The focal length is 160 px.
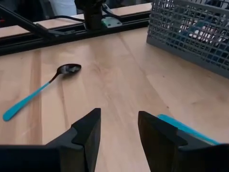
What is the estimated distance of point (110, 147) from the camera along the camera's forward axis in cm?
24.8

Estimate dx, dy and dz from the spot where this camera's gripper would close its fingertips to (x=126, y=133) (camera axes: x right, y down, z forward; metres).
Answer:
(0.015, 0.062, 0.154)

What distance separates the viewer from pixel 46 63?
1.305 feet

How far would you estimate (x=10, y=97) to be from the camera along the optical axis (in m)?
0.320

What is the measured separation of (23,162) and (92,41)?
459 millimetres

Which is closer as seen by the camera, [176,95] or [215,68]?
[176,95]

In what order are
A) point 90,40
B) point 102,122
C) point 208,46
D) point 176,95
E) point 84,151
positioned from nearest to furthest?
point 84,151
point 102,122
point 176,95
point 208,46
point 90,40

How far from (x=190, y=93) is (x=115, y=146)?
18.7 centimetres

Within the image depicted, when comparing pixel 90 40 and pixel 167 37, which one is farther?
pixel 90 40

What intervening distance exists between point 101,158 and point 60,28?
411 mm

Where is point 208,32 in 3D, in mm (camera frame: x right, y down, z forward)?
(193, -111, 328)

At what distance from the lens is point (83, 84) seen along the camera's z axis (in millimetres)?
343

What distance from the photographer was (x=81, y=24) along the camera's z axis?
0.498 metres

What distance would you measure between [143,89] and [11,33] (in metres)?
0.481

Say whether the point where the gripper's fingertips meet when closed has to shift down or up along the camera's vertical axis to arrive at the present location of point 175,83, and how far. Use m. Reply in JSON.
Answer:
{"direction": "up", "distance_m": 0.024}

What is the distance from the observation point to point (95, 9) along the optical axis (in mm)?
428

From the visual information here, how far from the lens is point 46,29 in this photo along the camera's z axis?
0.424 m

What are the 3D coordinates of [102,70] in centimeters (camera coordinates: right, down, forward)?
(-3.0, -3.6, 37.4)

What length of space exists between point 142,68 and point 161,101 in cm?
10.2

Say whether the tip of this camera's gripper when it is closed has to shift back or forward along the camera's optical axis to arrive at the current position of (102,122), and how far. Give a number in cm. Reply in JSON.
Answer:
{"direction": "forward", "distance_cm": 17.0}

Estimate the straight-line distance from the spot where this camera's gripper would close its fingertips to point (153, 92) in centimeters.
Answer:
23.0

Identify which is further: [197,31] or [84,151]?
[197,31]

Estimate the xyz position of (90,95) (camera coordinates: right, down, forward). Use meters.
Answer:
(-0.050, 0.020, 0.323)

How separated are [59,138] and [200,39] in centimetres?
37.4

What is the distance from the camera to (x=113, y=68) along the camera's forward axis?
0.380m

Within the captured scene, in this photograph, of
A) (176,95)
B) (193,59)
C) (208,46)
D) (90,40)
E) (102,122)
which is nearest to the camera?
(102,122)

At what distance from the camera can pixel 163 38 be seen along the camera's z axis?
40.5 cm
